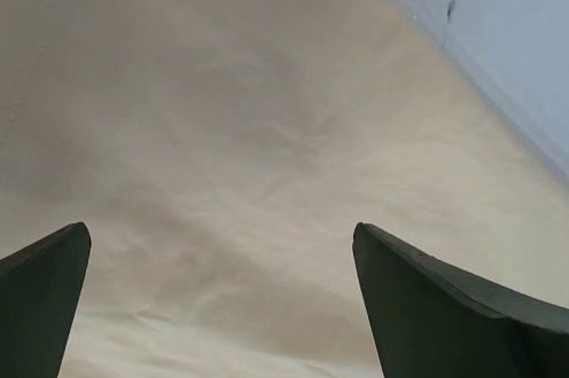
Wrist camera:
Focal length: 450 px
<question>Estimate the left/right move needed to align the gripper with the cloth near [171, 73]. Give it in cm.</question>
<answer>1.6 cm to the left</answer>
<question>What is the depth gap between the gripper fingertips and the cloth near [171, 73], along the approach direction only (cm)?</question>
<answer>3.9 cm</answer>
